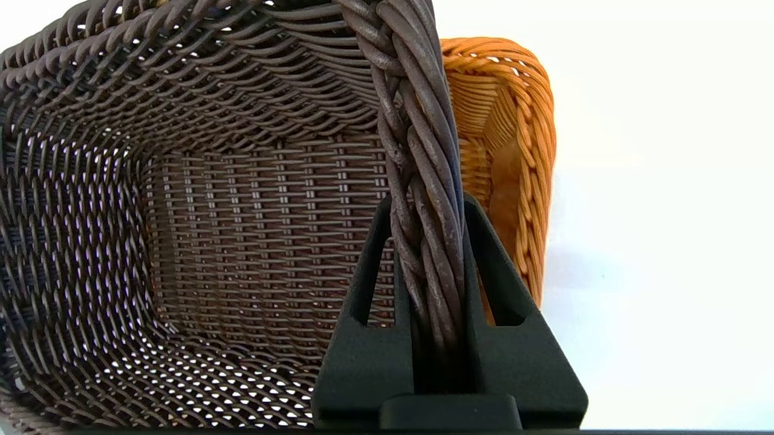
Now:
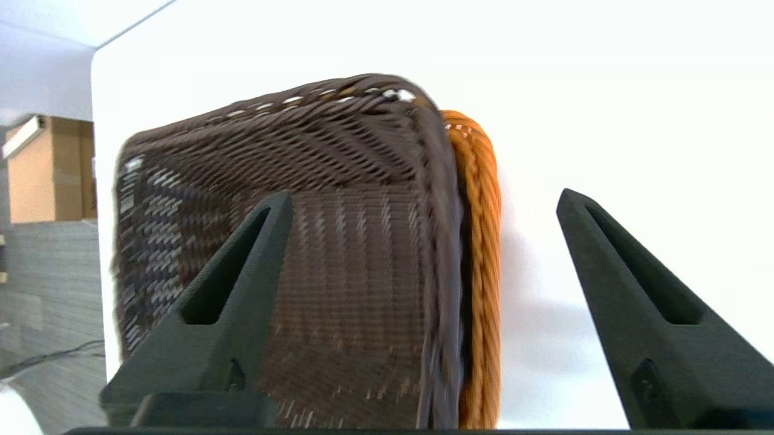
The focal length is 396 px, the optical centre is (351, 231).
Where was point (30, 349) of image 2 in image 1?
out of view
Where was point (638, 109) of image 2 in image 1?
[637, 76]
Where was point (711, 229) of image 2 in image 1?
[681, 194]
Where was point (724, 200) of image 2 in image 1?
[695, 168]
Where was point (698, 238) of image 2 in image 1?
[669, 201]
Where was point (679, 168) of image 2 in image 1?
[664, 135]
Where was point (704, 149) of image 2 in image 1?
[687, 120]
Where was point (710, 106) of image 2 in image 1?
[699, 80]
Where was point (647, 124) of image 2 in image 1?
[642, 91]
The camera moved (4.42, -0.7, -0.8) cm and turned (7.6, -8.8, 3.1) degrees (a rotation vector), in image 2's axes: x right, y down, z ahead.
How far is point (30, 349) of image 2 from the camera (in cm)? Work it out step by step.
Same point in image 1: out of view, so can't triangulate
Estimated depth ≈ 217.9 cm
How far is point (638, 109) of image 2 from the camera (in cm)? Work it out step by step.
Same point in image 1: (637, 76)
Lens distortion: too large to triangulate
Estimated depth ≈ 25.6 cm
